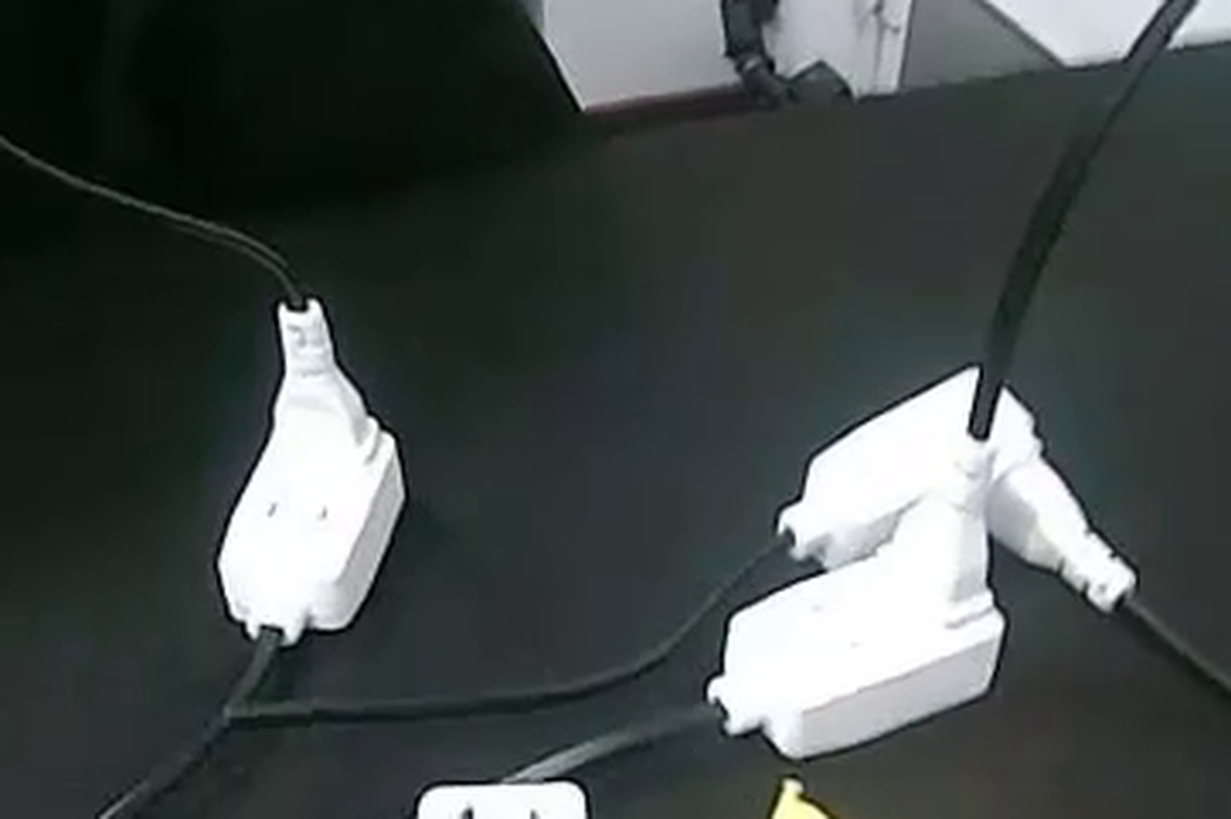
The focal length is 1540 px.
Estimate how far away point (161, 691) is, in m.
0.316
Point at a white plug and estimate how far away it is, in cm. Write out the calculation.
Pixel: (307, 531)
Endpoints: (283, 638), (348, 378)
Apparent size = √((348 - 283)² + (638 - 378)²) = 268 px
True size ≈ 5.7 cm
Depth = focal length · true size / apparent size = 1540 · 5.7 / 268 = 32.8 cm
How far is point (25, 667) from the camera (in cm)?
32.2
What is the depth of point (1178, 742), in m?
0.298
